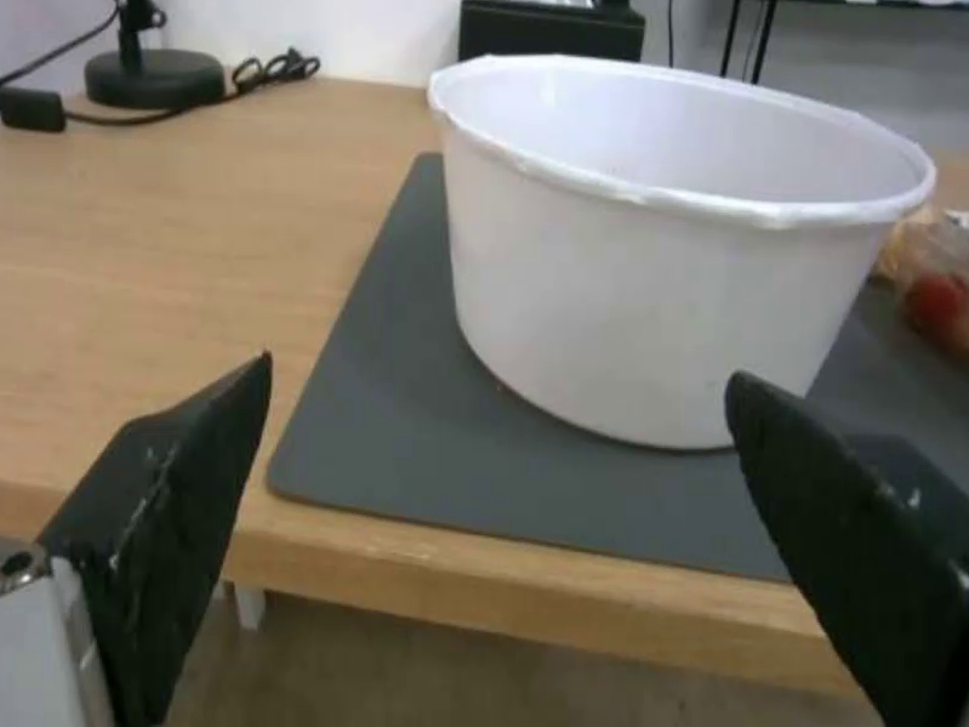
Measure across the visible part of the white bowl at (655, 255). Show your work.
Real size ≈ 17.3 cm
Opposite edges: (450, 216), (854, 294)
Size in the image = √((854 − 450)² + (294 − 216)²) = 411 px
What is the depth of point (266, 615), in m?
1.173
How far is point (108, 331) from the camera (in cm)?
31.0
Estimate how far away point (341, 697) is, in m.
1.061
